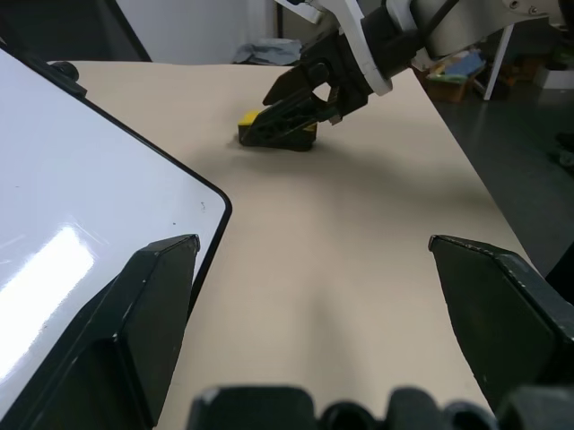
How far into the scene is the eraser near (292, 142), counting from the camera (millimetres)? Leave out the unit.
322

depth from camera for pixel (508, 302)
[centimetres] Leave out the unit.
6.8

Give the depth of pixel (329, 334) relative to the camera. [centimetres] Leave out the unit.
17.5

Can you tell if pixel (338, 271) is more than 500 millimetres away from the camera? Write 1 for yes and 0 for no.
0

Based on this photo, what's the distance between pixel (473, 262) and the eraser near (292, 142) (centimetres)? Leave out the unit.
25.7

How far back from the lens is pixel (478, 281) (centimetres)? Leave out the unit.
7.8

